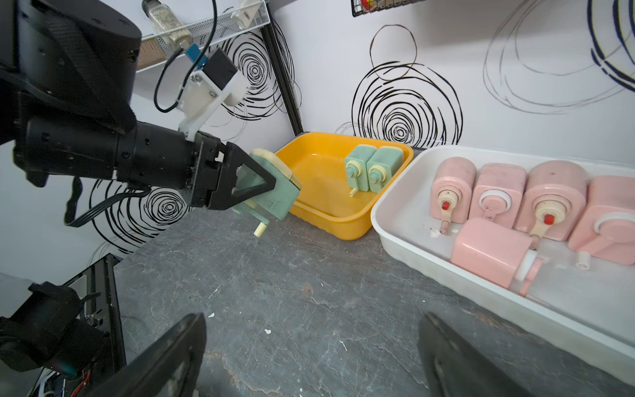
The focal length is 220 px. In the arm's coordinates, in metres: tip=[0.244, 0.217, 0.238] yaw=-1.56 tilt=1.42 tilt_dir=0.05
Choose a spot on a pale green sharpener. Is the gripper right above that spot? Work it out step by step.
Pale green sharpener: pixel (384, 163)
Where the gripper would land: below the picture
Error right in the picture ≈ 0.105 m
Error up in the picture ≈ 0.337 m
Picture right, in the arm's axes = (cos(yaw), sin(yaw)) = (cos(-1.56), sin(-1.56)) = (0.011, -1.000)
Picture up, in the arm's axes = (-sin(yaw), cos(yaw)) = (1.000, 0.011)
Move = error right × picture right + error up × picture up = 0.105 × (0.011, -1.000) + 0.337 × (1.000, 0.011) = (0.338, -0.101) m
New position = tip + move = (0.244, 0.217) + (0.338, -0.101) = (0.582, 0.116) m
Distance to move = √(0.338² + (-0.101)²) = 0.353 m
Lined up (within 0.02 m)? 0.353 ≥ 0.02, so no
